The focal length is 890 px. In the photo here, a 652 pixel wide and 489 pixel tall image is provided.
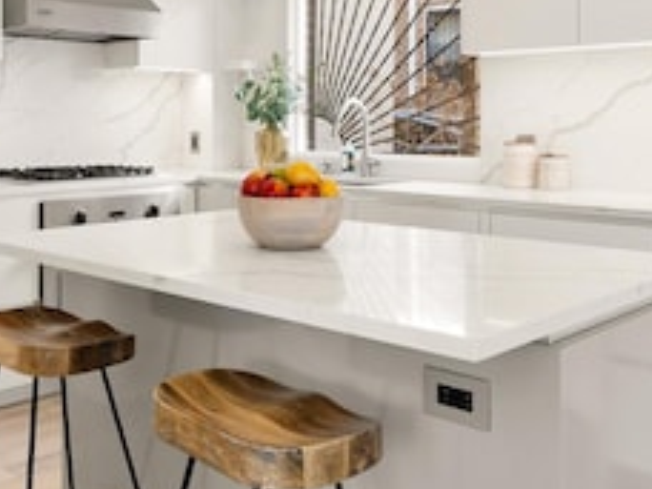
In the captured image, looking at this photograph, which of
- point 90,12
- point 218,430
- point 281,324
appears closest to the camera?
point 218,430

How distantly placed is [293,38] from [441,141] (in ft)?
3.50

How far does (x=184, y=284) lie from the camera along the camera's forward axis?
1.59 m

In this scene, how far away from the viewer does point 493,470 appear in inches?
59.9

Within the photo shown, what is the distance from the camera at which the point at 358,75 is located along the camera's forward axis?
452 centimetres

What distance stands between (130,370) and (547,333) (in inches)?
46.8

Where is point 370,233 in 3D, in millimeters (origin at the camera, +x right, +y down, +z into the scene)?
(105, -36, 2231)

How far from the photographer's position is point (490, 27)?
11.2 ft

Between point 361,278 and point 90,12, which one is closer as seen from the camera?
point 361,278

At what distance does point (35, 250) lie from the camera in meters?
1.92

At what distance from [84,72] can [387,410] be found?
321 centimetres

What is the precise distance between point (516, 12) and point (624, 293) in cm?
203

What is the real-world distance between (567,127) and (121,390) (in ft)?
7.19

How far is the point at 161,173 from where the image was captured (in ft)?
14.4

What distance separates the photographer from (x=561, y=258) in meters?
1.88

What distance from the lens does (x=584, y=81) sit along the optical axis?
354 cm

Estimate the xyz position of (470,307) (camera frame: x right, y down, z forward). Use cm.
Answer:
(22, 9, 140)

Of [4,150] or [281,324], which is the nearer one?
[281,324]

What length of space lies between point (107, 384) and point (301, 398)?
2.46 ft

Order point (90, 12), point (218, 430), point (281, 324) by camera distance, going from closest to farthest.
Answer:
point (218, 430), point (281, 324), point (90, 12)

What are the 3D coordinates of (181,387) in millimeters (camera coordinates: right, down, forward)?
(-267, 253, 1650)

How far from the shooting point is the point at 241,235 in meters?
2.15

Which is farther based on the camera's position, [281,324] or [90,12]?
[90,12]
